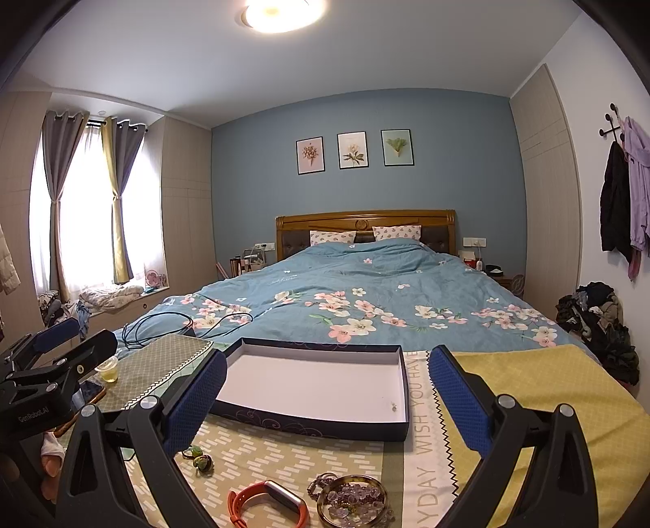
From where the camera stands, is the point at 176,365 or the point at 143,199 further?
the point at 143,199

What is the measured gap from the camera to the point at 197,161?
8.140 ft

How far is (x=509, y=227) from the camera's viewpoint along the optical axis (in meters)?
1.99

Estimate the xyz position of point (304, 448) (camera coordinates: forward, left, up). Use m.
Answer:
(0.231, 0.024, -0.184)

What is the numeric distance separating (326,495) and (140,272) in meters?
2.88

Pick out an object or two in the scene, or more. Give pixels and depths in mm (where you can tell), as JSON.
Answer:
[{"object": "shallow box", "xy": [317, 390], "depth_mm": 339}, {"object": "beads", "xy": [353, 501]}, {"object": "patterned cloth", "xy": [284, 455], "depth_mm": 220}, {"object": "orange watch", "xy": [264, 504]}]

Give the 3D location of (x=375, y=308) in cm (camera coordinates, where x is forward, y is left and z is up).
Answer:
(91.4, -18.5, -10.2)

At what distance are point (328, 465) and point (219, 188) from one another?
3.18m

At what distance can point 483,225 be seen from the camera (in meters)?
2.07

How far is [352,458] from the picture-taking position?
0.21 meters

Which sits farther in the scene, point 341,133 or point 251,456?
point 341,133

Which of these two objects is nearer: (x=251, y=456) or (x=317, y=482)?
(x=317, y=482)

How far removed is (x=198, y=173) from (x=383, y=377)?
3074mm

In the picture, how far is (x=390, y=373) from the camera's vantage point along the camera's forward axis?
36.9 cm

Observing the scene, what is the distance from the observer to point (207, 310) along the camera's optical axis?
3.383 feet

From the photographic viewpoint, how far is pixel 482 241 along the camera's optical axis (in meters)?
2.11

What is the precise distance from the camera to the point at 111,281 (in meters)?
1.85

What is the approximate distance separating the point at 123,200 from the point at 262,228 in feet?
5.41
